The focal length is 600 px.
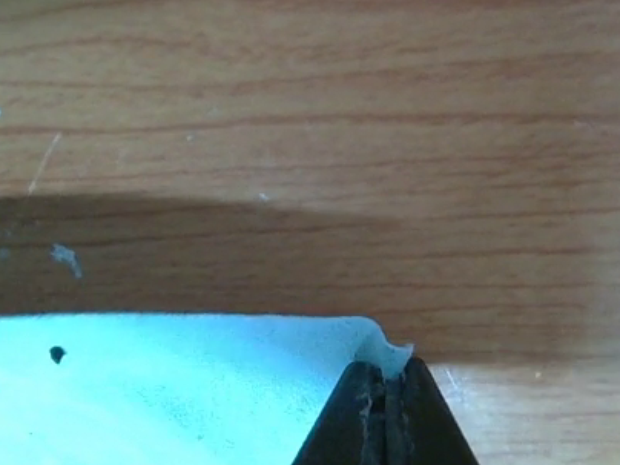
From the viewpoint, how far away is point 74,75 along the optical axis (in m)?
0.106

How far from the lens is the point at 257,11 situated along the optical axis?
9.4 centimetres

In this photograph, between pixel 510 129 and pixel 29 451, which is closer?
pixel 510 129

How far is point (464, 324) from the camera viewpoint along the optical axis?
102 mm

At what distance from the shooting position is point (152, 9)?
0.323 ft

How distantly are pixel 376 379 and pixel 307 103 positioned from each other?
0.044 metres

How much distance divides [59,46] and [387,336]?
7.6 cm

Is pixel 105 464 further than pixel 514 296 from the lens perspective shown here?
Yes

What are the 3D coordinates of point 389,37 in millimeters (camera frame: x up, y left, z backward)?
(30, -12, -90)

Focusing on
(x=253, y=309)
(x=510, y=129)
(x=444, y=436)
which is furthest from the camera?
(x=253, y=309)

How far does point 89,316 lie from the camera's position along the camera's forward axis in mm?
120

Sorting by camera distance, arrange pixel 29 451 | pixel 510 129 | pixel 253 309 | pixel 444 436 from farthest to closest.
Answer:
pixel 29 451
pixel 253 309
pixel 510 129
pixel 444 436

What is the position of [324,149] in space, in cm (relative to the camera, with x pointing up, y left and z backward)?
(1.4, -0.3, -9.8)

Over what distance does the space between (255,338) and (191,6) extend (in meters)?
0.058

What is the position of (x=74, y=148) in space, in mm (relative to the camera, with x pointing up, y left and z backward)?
(15, 42, -111)

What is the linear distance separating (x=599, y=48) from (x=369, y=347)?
0.059 metres

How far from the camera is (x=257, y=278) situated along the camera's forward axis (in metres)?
0.110

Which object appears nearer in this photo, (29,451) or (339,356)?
(339,356)

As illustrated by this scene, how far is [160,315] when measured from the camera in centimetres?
11.6

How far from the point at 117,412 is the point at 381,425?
66mm

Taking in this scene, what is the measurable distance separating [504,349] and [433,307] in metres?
0.014

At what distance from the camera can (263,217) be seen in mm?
106

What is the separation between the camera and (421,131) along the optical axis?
0.305ft
